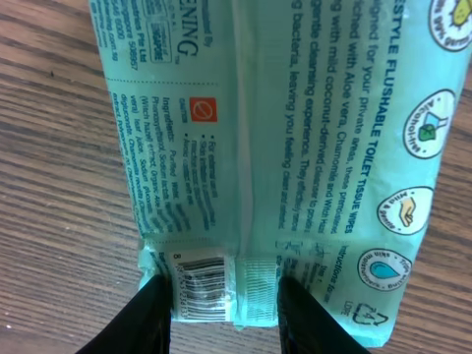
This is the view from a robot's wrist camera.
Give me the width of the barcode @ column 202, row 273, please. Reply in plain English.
Edge to edge, the barcode @ column 202, row 273 spans 13 mm.
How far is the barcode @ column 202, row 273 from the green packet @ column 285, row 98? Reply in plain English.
The distance separating the barcode @ column 202, row 273 and the green packet @ column 285, row 98 is roughly 53 mm.
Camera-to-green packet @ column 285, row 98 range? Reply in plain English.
The estimated depth of the green packet @ column 285, row 98 from the camera is 66 mm.
